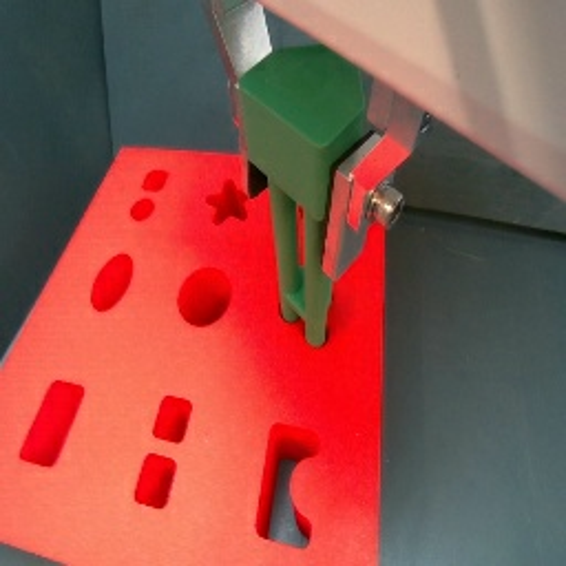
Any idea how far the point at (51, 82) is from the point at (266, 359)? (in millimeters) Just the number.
290
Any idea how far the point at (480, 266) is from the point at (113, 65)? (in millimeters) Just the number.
381
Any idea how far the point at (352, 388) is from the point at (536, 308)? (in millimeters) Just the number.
171
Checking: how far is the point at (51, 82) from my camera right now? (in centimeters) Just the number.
31.7
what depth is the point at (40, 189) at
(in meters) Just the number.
0.308
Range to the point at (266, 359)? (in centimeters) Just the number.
20.2
